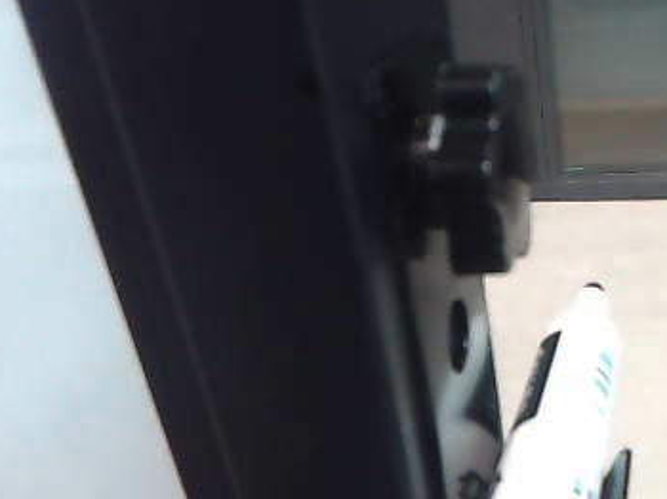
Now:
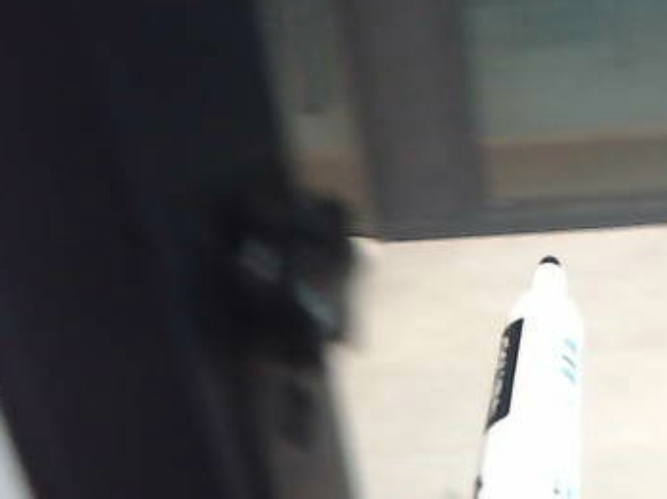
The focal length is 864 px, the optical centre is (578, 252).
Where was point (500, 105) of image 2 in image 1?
[582, 69]
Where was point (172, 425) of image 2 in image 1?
[329, 328]
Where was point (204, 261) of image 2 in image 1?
[377, 130]
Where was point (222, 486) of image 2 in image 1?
[379, 406]
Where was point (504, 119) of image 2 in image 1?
[585, 83]
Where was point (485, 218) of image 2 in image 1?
[561, 183]
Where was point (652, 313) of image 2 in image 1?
out of view
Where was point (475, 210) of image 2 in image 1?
[552, 175]
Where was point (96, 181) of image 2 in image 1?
[263, 9]
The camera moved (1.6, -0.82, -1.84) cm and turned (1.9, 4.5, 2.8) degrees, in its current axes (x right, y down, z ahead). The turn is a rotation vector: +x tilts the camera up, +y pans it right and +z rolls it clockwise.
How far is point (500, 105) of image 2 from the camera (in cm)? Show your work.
Same point in image 1: (582, 69)
Lens distortion: small
Without the rotation = (582, 69) rotated by (-1.9, -4.5, -2.8) degrees = (506, 100)
Shift in x = 506 - 500 = 6 px, too small to triangulate
Depth: about 207.7 cm
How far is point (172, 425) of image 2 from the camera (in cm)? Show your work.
Same point in image 1: (329, 328)
Lens distortion: small
Without the rotation = (329, 328) rotated by (-1.9, -4.5, -2.8) degrees = (257, 374)
Shift in x = 257 - 172 = 85 px
Pixels from centre = 257 - 578 = -321 px
Depth = (focal length * move right - pixels from centre * move ahead) / shift = (864 * 1.6 - (-321) * (-1.84)) / 85 = (1382.4 - 590.64) / 85 = 791.76 / 85 = 9.3 cm
